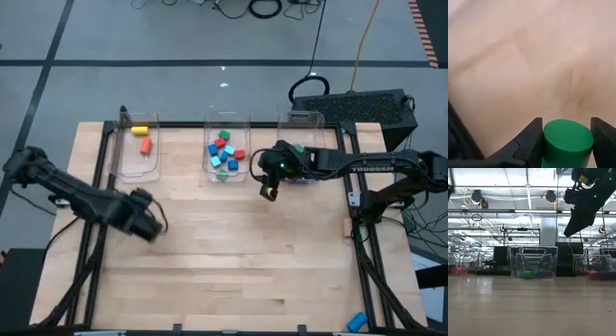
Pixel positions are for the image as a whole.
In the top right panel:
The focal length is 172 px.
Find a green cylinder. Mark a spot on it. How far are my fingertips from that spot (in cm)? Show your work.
Where the fingertips would meet: pixel (564, 127), depth ≈ 11.0 cm
Green cylinder: pixel (563, 151), depth ≈ 8.0 cm
Forward = object depth − fingertip depth = 8.0 − 11.0 = -3.0 cm
Right of the fingertips ≈ -0.3 cm
Down from the fingertips ≈ 0.6 cm
Straight-line distance = √(forward² + right² + down²) = √((-3.0)² + (-0.3)² + 0.6²) = 3.1 cm
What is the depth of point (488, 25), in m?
0.20
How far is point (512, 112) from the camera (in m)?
0.22
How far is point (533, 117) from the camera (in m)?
0.21
